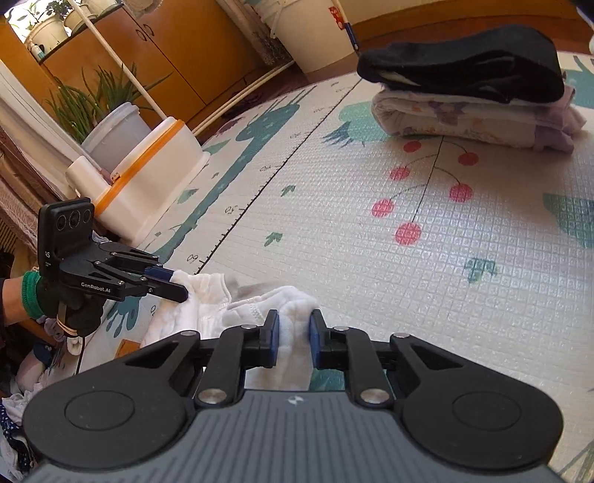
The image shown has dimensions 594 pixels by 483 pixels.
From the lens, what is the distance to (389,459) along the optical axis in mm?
36

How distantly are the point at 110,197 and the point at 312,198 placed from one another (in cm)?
54.7

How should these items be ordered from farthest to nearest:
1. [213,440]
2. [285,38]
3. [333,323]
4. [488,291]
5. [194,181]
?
[285,38]
[194,181]
[333,323]
[488,291]
[213,440]

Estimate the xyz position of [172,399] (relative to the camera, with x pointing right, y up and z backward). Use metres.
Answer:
(-0.027, -0.033, -0.051)

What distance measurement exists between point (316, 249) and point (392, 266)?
0.085 metres

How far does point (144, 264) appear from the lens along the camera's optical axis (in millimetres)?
276

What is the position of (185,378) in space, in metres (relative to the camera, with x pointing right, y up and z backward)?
(-0.031, -0.037, -0.069)

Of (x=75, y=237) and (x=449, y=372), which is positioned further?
(x=75, y=237)

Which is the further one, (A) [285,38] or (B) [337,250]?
(A) [285,38]

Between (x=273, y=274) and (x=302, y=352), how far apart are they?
0.154m

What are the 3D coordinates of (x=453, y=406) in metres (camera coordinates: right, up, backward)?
(0.036, -0.035, -0.046)

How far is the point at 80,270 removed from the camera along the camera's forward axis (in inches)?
8.35

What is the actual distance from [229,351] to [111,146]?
1032mm

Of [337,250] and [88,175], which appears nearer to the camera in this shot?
[337,250]

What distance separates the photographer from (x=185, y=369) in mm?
70

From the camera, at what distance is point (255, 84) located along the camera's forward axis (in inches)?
43.79

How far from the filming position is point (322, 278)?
241mm

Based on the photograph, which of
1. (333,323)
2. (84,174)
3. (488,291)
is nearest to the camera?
(488,291)

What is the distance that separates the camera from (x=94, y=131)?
28.45 inches

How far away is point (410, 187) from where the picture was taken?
0.250 meters

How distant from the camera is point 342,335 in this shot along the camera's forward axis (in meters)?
0.095

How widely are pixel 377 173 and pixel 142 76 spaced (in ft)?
4.403

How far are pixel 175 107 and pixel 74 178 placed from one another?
862mm
